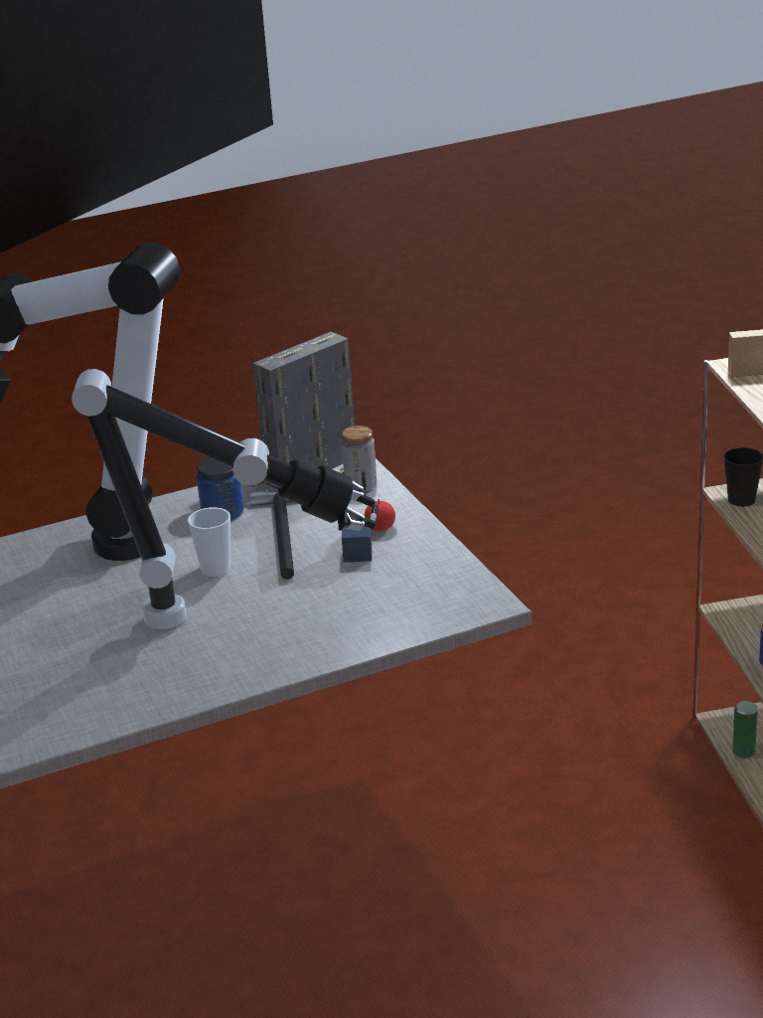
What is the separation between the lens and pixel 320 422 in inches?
136.64

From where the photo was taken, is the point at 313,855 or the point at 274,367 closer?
the point at 274,367

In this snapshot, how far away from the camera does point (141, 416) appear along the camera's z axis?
284.4cm

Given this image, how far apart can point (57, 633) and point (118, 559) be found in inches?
9.88

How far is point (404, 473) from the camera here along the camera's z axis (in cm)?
543.9

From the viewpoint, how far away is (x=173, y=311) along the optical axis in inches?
264.61

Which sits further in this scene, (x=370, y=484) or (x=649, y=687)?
(x=649, y=687)

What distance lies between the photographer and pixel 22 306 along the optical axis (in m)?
3.102

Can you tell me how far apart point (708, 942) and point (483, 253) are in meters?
4.008

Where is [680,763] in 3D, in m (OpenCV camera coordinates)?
(0.708, 0.602, 4.089)

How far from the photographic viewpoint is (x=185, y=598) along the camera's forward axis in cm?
313.4

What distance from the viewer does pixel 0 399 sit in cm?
322.2

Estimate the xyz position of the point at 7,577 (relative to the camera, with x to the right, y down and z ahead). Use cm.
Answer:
(-70.4, 12.8, 324.1)

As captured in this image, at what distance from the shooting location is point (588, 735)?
4.205m

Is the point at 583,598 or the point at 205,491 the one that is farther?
the point at 583,598

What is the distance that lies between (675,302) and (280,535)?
3.574 m

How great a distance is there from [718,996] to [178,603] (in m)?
1.363
